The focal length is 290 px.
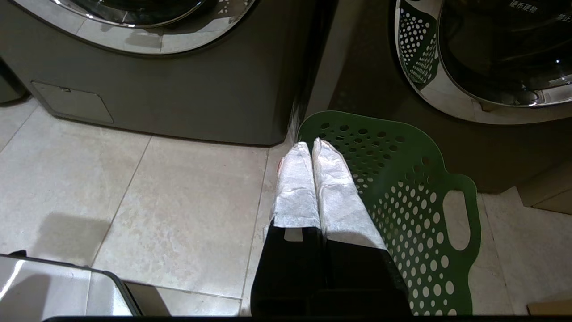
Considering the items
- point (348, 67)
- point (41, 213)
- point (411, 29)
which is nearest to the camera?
point (411, 29)

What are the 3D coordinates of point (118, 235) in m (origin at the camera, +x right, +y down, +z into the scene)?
(-0.386, 0.173, 0.656)

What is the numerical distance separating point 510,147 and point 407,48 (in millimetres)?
424

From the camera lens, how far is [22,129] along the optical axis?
0.761 m

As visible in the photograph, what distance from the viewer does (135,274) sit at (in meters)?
0.619

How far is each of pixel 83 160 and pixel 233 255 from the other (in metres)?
0.463

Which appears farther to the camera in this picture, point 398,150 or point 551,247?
point 551,247

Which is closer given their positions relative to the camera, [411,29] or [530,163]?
[411,29]

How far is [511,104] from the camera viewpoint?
0.546 metres

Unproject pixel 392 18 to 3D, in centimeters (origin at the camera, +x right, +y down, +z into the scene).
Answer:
(16.8, -22.6, 45.3)

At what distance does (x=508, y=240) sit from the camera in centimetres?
80.9

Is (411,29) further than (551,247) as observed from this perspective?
No

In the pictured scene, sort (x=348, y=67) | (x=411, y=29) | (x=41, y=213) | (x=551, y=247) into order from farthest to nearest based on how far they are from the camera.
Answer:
(x=551, y=247) > (x=41, y=213) > (x=348, y=67) > (x=411, y=29)

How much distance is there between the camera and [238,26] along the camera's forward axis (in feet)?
1.695

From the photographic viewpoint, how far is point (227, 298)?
0.622m

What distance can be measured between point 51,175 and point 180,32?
1.669 feet

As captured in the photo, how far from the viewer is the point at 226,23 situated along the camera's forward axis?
507 millimetres

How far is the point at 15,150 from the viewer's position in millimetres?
727

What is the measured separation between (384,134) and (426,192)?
5.39 inches

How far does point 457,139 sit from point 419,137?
7.31 inches

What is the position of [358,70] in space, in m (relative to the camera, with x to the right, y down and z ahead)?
(0.141, -0.176, 0.564)

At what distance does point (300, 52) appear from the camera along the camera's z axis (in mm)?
584

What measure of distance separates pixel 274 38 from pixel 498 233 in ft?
2.688
